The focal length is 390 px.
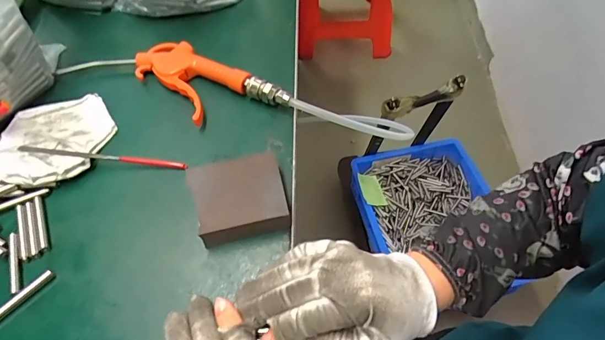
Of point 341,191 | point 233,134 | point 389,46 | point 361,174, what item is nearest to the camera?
point 233,134

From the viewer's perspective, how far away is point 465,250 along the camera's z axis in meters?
0.307

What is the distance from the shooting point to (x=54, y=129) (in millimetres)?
415

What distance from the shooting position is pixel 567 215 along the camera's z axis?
0.960 feet

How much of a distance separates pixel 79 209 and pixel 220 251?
5.75 inches

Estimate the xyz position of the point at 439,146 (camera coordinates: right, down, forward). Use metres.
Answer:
(0.383, -0.067, 1.088)

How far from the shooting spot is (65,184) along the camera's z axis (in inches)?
14.87

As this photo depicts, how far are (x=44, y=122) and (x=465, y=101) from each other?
1.435 m

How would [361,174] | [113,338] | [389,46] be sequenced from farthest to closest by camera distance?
[389,46], [361,174], [113,338]

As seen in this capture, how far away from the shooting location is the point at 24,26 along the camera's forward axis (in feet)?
1.357

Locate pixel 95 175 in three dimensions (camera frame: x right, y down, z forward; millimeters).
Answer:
(-204, 5, 382)

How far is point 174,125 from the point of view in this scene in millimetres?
431

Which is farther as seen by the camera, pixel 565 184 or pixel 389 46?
pixel 389 46

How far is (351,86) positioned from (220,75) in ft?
4.260

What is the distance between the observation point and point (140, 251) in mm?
334

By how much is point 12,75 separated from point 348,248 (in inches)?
15.21

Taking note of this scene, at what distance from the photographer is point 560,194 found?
313 mm

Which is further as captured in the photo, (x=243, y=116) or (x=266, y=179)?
(x=243, y=116)

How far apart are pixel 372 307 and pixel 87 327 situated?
218 mm

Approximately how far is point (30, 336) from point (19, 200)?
5.19 inches

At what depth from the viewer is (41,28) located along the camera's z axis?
576 mm

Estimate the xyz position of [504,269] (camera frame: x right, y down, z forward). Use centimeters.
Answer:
(16.1, 8.0, 31.1)

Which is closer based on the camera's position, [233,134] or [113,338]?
[113,338]
